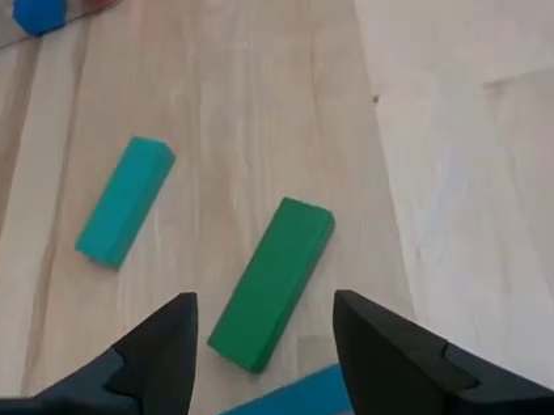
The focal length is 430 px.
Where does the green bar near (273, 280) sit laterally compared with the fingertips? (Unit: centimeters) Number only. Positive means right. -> 1
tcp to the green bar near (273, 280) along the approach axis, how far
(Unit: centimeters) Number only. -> 7
